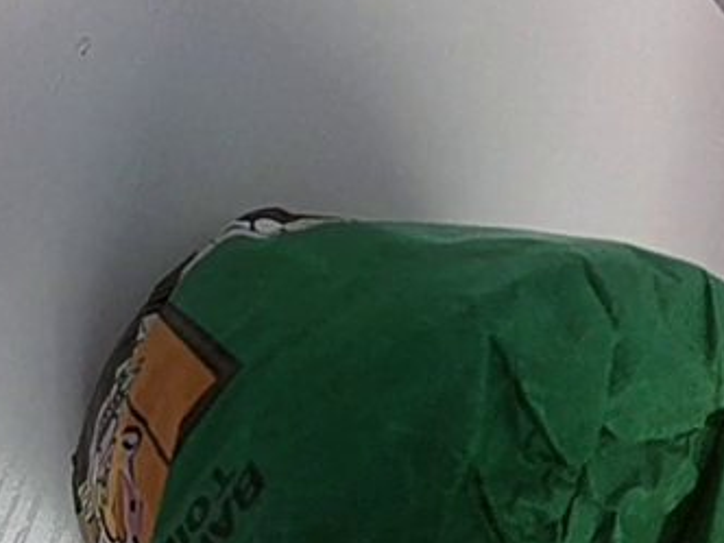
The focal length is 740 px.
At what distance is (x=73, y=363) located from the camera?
0.16 meters

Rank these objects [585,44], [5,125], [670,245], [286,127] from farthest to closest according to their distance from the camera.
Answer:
1. [670,245]
2. [585,44]
3. [286,127]
4. [5,125]

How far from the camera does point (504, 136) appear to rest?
22.7 cm

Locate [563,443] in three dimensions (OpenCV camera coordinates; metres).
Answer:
(0.020, 0.017, 0.070)

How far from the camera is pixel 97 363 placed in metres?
0.16

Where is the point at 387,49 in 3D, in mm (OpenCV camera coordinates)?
(8, -62, 201)

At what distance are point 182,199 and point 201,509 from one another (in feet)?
0.37

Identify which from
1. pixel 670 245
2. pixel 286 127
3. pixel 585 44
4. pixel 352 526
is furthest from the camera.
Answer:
pixel 670 245

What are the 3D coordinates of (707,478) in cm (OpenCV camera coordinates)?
(4.2, 2.5, 8.1)

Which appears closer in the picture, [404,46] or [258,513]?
[258,513]

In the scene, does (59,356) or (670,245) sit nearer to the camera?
(59,356)

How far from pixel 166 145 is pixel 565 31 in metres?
0.15

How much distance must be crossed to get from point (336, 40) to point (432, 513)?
0.507 feet

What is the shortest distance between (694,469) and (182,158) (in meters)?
0.13

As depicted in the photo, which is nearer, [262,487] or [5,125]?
[262,487]

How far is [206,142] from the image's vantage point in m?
0.17

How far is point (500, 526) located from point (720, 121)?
0.948 ft

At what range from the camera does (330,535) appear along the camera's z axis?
0.06 metres

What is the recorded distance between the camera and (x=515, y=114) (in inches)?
9.01

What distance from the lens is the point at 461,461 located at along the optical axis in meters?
0.06

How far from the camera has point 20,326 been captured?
15.2 centimetres

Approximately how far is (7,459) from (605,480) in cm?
13.3

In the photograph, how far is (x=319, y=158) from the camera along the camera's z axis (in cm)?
19.2
